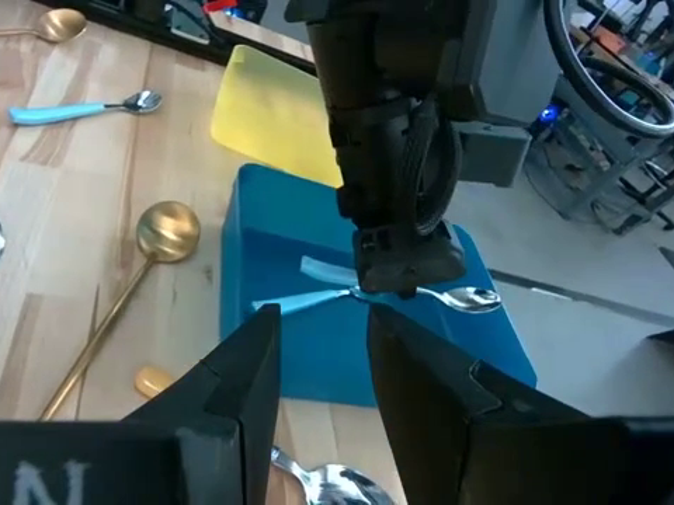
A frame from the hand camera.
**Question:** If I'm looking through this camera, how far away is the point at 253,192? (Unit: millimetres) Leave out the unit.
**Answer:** 404

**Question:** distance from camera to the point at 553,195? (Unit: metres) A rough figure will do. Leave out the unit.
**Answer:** 3.34

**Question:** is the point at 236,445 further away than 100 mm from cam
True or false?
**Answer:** False

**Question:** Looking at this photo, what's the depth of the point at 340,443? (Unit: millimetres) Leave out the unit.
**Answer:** 334

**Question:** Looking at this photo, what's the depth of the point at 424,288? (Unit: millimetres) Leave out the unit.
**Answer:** 484

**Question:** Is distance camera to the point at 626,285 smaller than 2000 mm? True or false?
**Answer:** False

